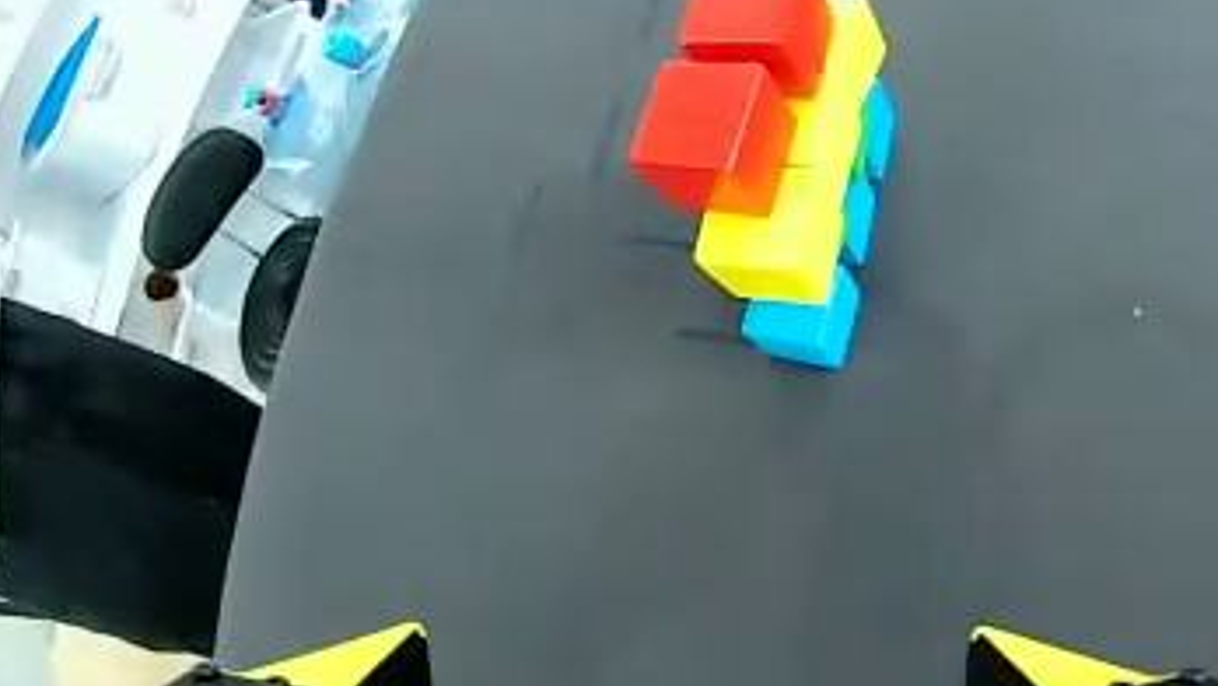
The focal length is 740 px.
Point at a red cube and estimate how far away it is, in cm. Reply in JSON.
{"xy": [708, 145], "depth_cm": 17.1}
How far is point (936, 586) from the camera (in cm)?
23.3
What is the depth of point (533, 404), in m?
0.324
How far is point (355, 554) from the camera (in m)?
0.353
